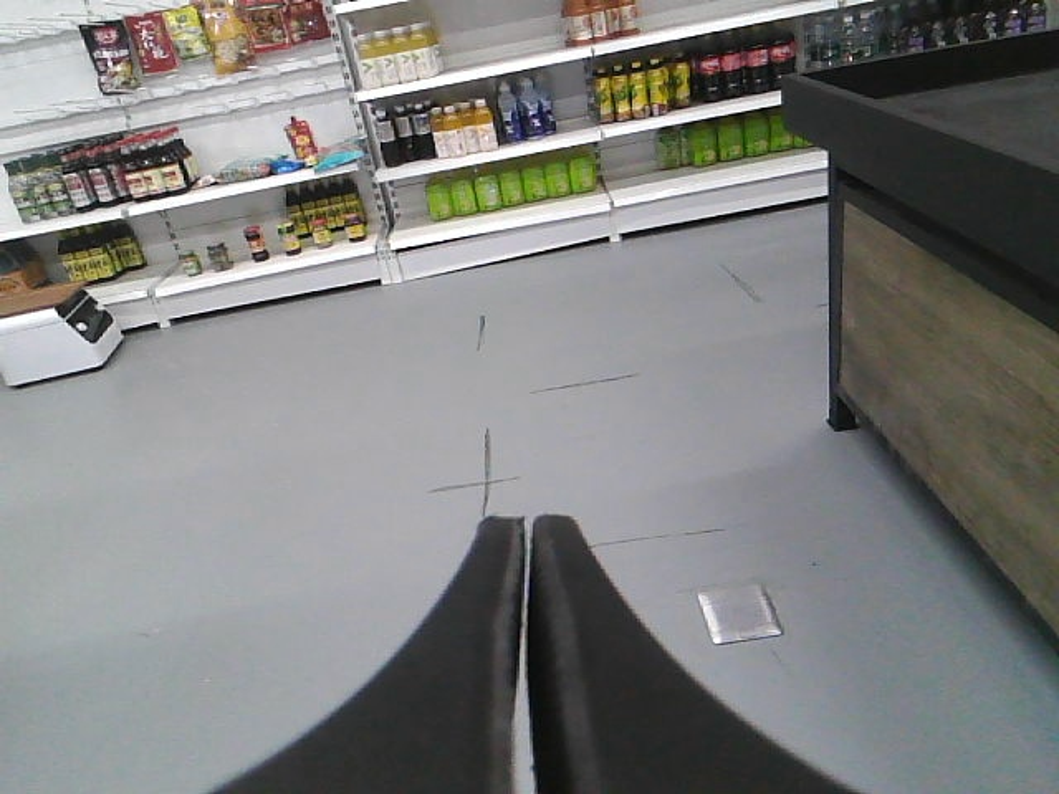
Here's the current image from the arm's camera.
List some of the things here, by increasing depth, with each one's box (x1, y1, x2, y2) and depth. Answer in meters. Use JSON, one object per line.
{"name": "black and wood counter", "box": [784, 31, 1059, 632], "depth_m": 1.038}
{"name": "white store shelf", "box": [601, 91, 781, 141], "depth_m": 3.184}
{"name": "snack bag", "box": [79, 20, 141, 94], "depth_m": 3.212}
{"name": "white store shelf", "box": [376, 119, 602, 182], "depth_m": 3.225}
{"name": "snack bag", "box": [124, 12, 179, 76], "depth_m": 3.236}
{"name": "small glass jar", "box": [243, 225, 270, 261], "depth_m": 3.303}
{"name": "green bottle", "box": [569, 151, 597, 194], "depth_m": 3.366}
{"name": "green bottle", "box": [743, 111, 769, 157], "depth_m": 3.366}
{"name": "green bottle", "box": [473, 172, 503, 212], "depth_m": 3.370}
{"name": "green bottle", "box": [498, 169, 525, 207], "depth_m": 3.372}
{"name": "green bottle", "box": [521, 160, 548, 203], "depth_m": 3.372}
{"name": "white store shelf", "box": [389, 190, 611, 251], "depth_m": 3.374}
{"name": "green bottle", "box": [450, 174, 478, 217], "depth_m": 3.378}
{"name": "green bottle", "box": [427, 179, 455, 222], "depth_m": 3.382}
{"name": "green bottle", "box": [716, 116, 745, 162], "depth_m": 3.387}
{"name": "green bottle", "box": [544, 160, 573, 198], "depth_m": 3.396}

